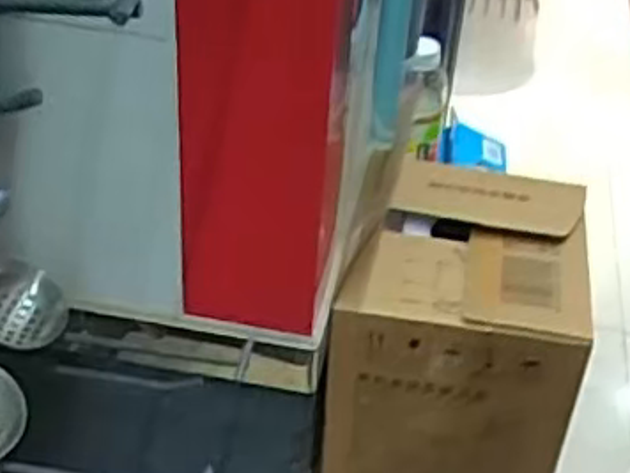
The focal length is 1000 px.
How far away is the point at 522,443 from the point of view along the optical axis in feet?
3.087

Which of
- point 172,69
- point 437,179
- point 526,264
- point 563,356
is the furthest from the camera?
point 437,179

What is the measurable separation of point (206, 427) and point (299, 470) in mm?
125

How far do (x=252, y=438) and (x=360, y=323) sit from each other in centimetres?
14.8

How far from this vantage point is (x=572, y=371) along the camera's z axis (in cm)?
87.5

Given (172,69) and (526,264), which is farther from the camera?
(526,264)

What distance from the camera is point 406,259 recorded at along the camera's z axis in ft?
3.073

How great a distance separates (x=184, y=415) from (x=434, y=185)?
35.9 cm

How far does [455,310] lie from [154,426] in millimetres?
280

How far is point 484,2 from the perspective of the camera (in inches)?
79.81

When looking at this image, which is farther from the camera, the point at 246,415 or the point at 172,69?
the point at 246,415

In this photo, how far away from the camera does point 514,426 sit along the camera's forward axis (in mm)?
922

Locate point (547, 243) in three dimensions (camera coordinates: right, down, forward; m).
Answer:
(0.233, 0.007, 0.988)

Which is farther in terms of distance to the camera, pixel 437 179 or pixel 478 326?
pixel 437 179

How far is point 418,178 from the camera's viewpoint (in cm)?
104.0

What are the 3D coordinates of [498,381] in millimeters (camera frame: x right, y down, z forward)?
(165, 131, 890)

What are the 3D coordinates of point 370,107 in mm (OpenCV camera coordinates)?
(54, -125, 961)

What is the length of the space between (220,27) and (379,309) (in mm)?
285

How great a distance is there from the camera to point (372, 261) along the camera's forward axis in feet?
3.034

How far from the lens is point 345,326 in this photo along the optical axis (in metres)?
0.878

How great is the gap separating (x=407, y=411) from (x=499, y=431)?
0.089 m

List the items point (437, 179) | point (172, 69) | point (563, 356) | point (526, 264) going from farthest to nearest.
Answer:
1. point (437, 179)
2. point (526, 264)
3. point (563, 356)
4. point (172, 69)

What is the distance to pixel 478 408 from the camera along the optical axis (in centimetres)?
91.2
